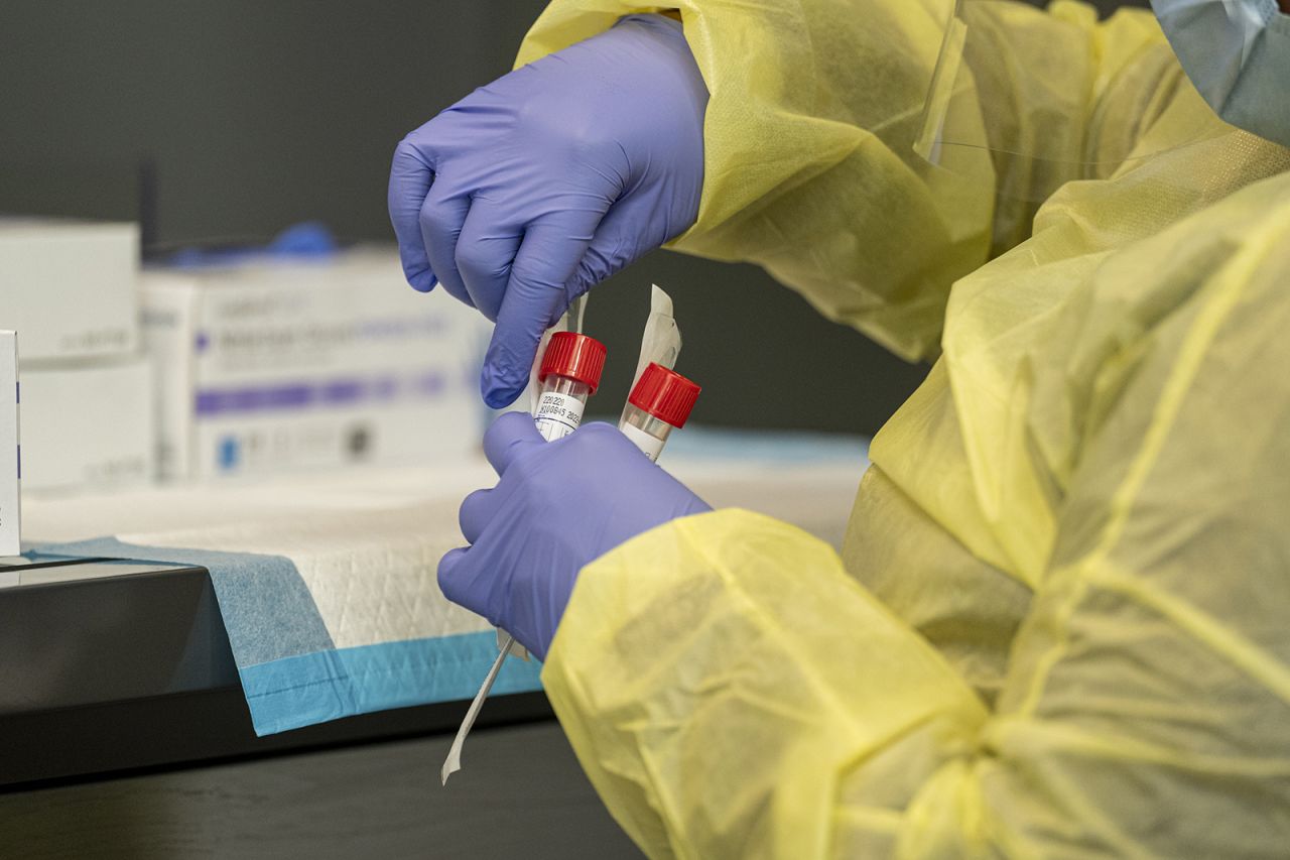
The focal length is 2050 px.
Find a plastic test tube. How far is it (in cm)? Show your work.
Location: (566, 382)
Edge pixels: (548, 441), (582, 335)
Size in the image = sqrt((582 - 548)**2 + (441 - 335)**2) = 111 px
Actual size ~ 3.1 cm
Distance from the camera = focal length * actual size / size in the image = 2050 * 3.1 / 111 = 57.3 cm
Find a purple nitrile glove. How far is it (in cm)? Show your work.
Location: (552, 180)
Edge pixels: (447, 289), (687, 45)
Size in the image = sqrt((687 - 447)**2 + (289 - 45)**2) = 342 px
Actual size ~ 10.1 cm
Distance from the camera = focal length * actual size / size in the image = 2050 * 10.1 / 342 = 60.5 cm
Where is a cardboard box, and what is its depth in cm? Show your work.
Location: (309, 367)
Edge pixels: (155, 362), (478, 372)
Size in the image = sqrt((478 - 155)**2 + (372 - 362)**2) = 323 px
Actual size ~ 15.2 cm
Distance from the camera = focal length * actual size / size in the image = 2050 * 15.2 / 323 = 96.5 cm
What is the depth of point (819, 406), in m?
1.174
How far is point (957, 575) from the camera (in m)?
0.508
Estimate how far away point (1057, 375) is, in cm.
48.3
